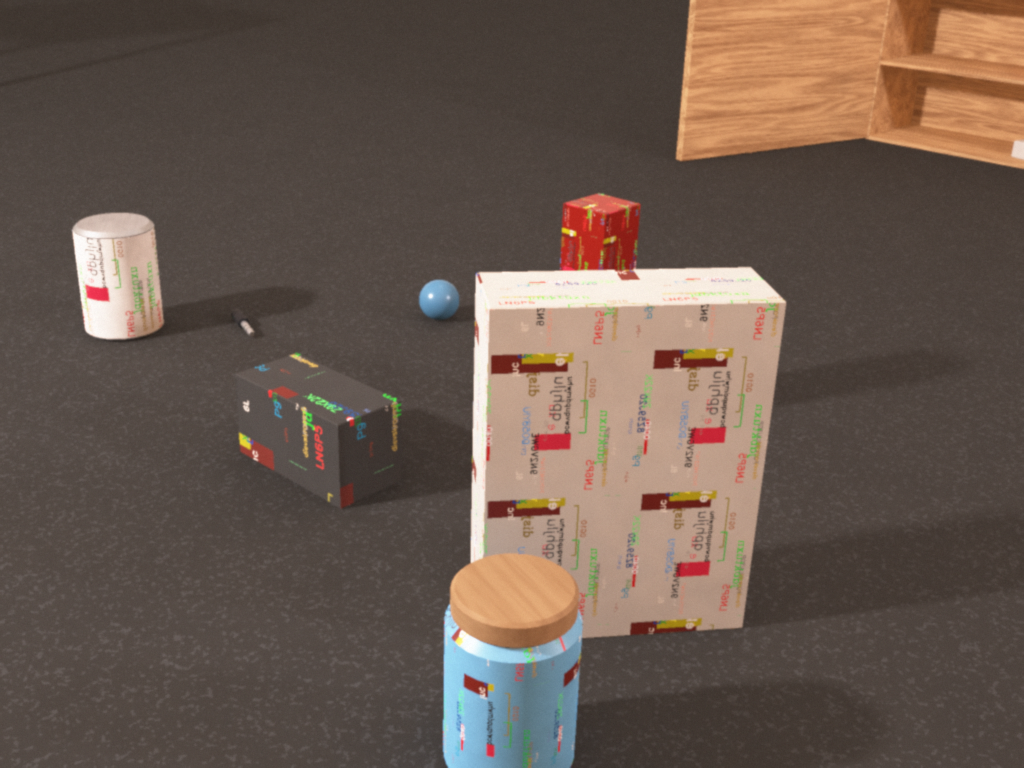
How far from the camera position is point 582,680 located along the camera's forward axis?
26.98 inches

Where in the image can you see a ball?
(439, 299)

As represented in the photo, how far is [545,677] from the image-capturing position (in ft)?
1.850

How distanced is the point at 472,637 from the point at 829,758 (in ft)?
0.718

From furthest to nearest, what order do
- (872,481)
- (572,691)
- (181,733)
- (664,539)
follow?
(872,481)
(664,539)
(181,733)
(572,691)

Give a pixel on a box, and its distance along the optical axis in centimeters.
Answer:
(626, 436), 66.6 centimeters

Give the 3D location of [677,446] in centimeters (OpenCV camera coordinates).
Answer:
(9.6, 3.6, 67.4)

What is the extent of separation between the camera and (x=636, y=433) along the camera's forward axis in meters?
0.667

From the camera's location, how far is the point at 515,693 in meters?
0.563

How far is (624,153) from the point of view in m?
1.923

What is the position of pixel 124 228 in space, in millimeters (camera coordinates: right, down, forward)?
(-366, -147, 1098)

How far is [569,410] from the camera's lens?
0.654 m

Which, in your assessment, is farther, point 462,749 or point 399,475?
point 399,475

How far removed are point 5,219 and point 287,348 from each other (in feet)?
1.916

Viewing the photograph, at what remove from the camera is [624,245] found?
0.925 m

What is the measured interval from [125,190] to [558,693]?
1265 millimetres

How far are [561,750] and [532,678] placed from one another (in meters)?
0.057

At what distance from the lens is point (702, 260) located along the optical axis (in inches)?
55.80

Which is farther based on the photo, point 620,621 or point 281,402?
point 281,402
